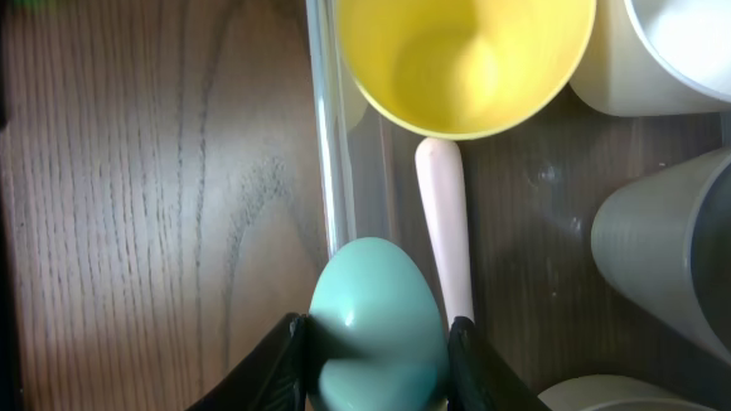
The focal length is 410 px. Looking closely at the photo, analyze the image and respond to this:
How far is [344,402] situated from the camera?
0.083 metres

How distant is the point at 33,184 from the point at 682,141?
34.6cm

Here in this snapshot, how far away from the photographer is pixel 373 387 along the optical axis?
0.082m

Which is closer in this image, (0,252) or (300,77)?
(300,77)

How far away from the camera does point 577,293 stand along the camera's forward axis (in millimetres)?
200

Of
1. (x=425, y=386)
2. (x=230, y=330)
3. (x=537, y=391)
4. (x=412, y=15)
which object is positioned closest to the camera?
(x=425, y=386)

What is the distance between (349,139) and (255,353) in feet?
0.487

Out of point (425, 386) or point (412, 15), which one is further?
point (412, 15)

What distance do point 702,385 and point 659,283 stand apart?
0.397 ft

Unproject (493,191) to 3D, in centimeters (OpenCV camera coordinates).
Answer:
(6.4, -0.7, 20.4)

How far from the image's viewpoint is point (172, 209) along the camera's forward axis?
0.226 m

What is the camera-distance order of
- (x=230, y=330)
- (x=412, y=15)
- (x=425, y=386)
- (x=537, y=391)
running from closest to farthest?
1. (x=425, y=386)
2. (x=412, y=15)
3. (x=537, y=391)
4. (x=230, y=330)

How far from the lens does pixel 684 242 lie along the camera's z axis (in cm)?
11.0

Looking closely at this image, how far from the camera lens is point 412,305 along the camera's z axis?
0.282 feet

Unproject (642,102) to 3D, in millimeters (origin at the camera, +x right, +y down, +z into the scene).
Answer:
(98, -36, 141)

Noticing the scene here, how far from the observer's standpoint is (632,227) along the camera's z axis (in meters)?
0.145

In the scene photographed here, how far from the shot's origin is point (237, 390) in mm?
66

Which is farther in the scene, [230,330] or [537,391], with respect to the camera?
[230,330]

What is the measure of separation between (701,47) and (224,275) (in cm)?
23.5

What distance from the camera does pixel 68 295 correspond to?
236 mm

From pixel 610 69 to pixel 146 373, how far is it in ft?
0.881

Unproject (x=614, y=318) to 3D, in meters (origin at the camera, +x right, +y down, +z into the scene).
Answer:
(0.123, 0.056, 0.198)

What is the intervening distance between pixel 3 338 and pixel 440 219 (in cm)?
26.2
